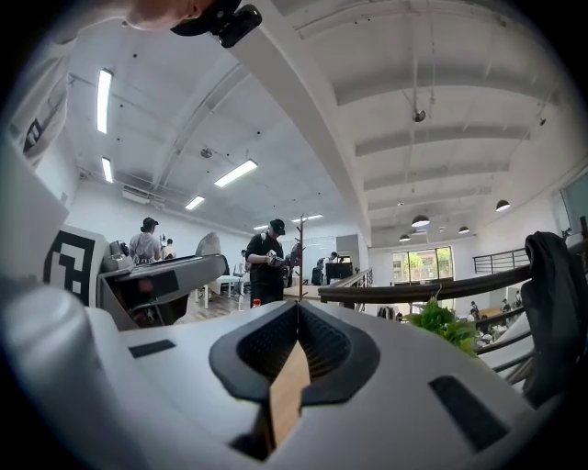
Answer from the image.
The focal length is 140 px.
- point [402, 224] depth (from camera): 5.81 meters
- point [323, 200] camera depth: 5.37 meters
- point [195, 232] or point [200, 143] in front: Point [200, 143]
